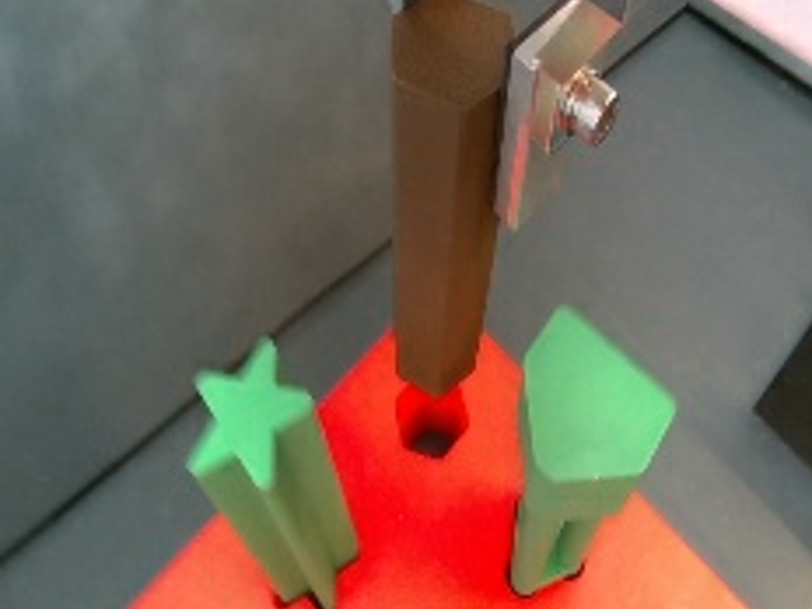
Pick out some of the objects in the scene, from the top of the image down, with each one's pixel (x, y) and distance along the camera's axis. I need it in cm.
1. green star-shaped peg: [250, 407], 15.6 cm
2. green plastic peg: [593, 421], 15.2 cm

